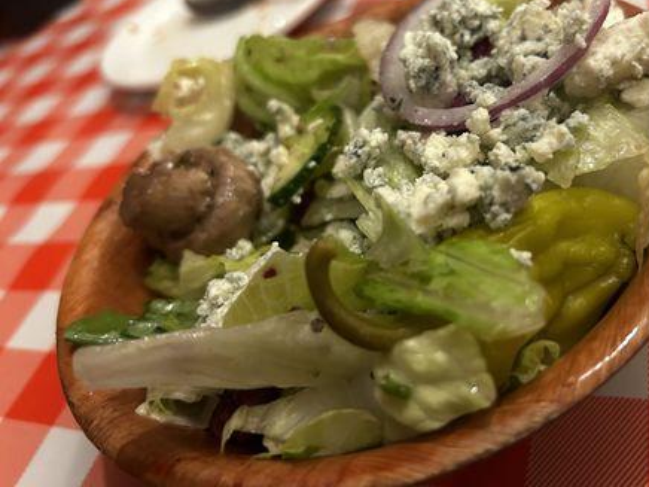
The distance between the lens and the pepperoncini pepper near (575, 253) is 308 mm.
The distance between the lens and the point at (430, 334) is 285 mm.
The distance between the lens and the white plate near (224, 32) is 571 mm.
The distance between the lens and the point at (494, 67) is 346 mm.
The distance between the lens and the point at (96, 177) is 514 mm.
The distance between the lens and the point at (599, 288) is 307 mm.
